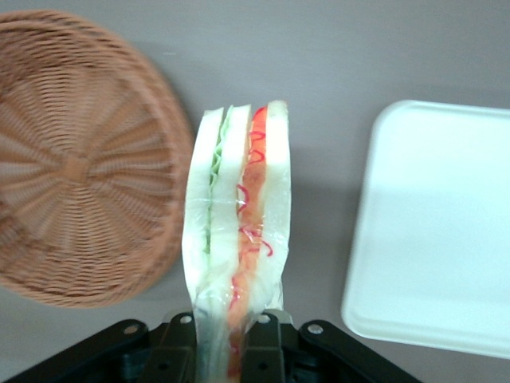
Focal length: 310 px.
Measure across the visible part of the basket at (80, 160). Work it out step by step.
True size ≈ 27.4 cm
Edge pixels: (96, 26), (96, 306)
Size in the image = 306 - 26 = 280 px
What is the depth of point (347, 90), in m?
0.316
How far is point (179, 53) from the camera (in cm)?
32.1
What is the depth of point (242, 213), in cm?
14.0
